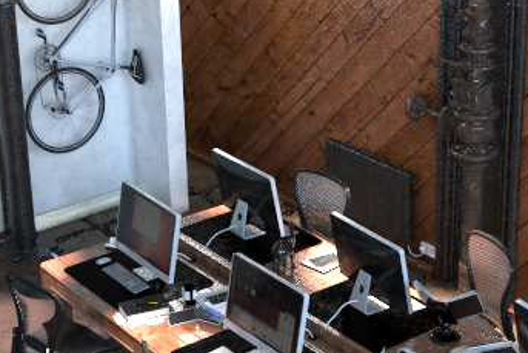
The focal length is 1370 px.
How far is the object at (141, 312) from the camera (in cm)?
868.6
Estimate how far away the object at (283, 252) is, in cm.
925.4
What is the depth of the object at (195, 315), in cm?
861.1
